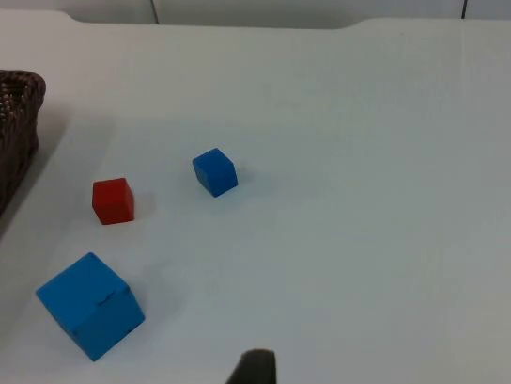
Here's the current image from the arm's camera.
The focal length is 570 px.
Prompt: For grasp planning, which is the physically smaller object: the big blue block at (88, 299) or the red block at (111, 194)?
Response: The red block.

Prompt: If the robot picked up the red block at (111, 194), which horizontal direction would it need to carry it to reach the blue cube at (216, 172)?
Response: Right.

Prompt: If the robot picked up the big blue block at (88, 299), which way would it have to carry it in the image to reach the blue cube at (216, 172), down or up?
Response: Up.

